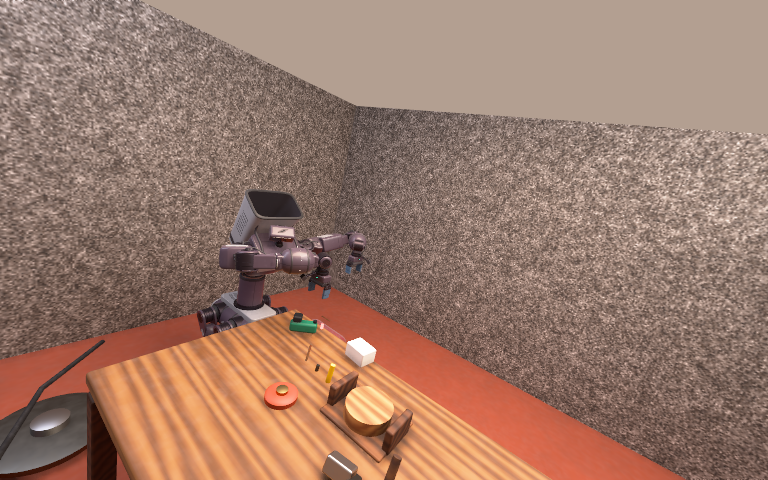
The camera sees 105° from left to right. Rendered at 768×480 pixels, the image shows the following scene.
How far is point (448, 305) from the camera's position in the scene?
10.290ft

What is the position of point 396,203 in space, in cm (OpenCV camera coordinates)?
(14.6, -42.5, 343.7)

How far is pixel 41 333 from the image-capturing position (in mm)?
2014

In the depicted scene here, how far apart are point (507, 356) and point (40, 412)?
3.263 metres

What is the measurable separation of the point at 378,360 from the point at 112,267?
2247mm

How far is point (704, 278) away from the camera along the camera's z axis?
2.039 meters

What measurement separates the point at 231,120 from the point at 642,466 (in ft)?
13.939

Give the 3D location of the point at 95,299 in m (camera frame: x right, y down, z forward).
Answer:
(-2.144, 0.442, 2.194)

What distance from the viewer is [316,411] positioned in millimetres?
1075

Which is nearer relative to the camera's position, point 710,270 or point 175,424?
point 175,424

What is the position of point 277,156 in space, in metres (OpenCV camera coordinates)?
(-1.095, -0.859, 3.034)

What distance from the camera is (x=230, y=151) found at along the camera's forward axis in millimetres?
2650

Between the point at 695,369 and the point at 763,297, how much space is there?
24.63 inches

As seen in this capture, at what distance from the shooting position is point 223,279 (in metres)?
2.961

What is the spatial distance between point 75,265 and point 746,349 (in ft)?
14.984

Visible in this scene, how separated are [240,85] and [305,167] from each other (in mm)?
1013

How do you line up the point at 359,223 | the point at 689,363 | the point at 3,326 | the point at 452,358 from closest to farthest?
the point at 3,326, the point at 689,363, the point at 452,358, the point at 359,223

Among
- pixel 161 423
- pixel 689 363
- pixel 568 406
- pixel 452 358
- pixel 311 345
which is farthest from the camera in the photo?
pixel 452 358

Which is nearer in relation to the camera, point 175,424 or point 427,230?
point 175,424

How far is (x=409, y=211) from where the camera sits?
3344mm

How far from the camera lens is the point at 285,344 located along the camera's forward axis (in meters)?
1.412

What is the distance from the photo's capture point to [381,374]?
53.16 inches

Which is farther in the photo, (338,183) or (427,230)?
(338,183)
